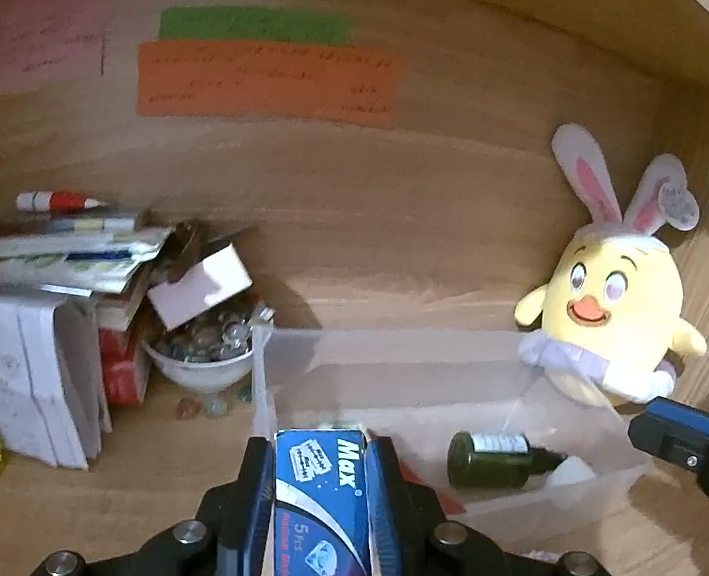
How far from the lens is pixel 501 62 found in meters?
0.340

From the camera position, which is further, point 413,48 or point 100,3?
point 413,48

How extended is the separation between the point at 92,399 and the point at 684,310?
0.550 metres

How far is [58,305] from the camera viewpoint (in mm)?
193

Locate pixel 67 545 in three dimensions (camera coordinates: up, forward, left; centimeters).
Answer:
(-15.3, 18.6, 17.5)

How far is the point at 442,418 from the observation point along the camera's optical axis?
35.2 cm

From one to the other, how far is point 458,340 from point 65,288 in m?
0.281

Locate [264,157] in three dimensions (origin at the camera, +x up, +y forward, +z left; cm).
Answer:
(10.8, 33.8, 7.1)

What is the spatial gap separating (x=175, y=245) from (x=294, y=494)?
0.767ft

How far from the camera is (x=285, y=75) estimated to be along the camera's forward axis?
0.310 meters

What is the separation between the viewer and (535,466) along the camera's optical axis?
277mm

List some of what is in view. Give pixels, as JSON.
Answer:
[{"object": "clear plastic bin", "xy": [393, 337]}]

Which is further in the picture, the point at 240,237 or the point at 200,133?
the point at 240,237

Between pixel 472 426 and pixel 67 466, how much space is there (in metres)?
0.325

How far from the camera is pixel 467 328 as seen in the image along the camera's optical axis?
0.469 meters

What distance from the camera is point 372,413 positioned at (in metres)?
0.344

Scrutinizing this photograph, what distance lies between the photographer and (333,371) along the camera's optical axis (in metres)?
0.322

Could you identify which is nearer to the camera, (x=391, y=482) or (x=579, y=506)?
(x=391, y=482)
